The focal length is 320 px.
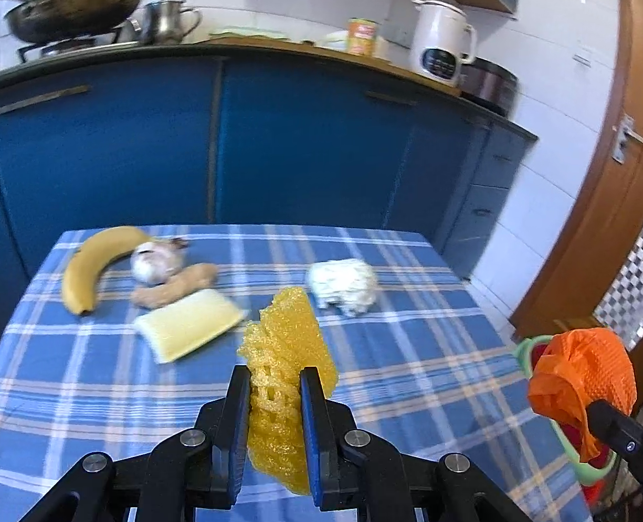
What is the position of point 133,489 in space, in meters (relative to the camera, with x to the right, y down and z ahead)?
(-0.043, 0.054, 0.053)

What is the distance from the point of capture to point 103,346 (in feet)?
0.742

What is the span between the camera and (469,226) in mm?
1182

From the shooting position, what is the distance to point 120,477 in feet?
0.180

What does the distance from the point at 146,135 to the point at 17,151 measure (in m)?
0.220

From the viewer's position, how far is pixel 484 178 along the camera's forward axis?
104.7 centimetres

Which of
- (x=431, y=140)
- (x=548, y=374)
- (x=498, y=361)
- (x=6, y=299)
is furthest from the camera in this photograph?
(x=431, y=140)

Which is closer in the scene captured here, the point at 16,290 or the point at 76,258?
the point at 76,258

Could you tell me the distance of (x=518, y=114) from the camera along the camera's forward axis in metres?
1.109

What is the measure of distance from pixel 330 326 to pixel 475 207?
1.036 meters

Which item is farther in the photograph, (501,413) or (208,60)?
(208,60)

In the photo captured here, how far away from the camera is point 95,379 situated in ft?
0.655

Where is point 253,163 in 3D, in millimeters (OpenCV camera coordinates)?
(-120, -181, 569)

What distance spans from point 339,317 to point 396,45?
1.262m

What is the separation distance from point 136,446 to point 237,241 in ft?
0.892

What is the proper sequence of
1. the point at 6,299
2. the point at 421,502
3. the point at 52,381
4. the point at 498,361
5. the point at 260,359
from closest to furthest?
the point at 421,502 < the point at 260,359 < the point at 52,381 < the point at 498,361 < the point at 6,299

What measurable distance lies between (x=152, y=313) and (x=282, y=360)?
185mm

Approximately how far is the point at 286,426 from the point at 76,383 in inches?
8.14

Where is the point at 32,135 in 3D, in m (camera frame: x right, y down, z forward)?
(-0.415, -0.206, 0.310)

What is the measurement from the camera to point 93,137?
37.9 cm

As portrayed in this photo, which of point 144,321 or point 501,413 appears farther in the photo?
point 501,413

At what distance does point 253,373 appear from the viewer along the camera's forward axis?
0.109 m

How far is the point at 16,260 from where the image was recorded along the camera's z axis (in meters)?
0.377
